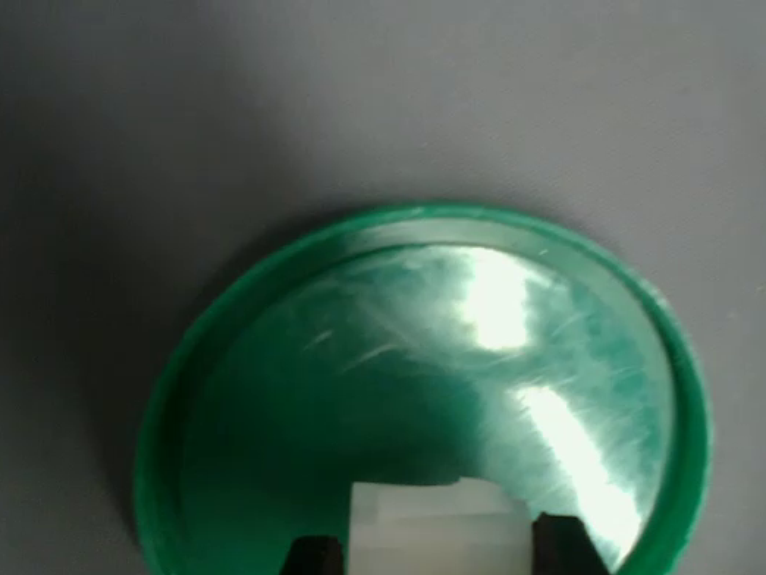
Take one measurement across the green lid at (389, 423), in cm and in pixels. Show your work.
Actual span ~ 8.3 cm
Edge pixels: (136, 454), (702, 386)
Apparent span = sqrt((702 - 136)**2 + (454 - 386)**2) = 570 px
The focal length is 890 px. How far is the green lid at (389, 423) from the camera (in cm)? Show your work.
Distance from the camera = focal length * actual span / apparent span = 890 * 8.3 / 570 = 13.0 cm
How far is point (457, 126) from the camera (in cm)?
11.7
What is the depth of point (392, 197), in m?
0.12
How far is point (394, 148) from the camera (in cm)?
11.8
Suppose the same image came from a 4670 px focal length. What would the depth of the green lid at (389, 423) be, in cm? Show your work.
Distance from the camera = focal length * actual span / apparent span = 4670 * 8.3 / 570 = 68.0 cm
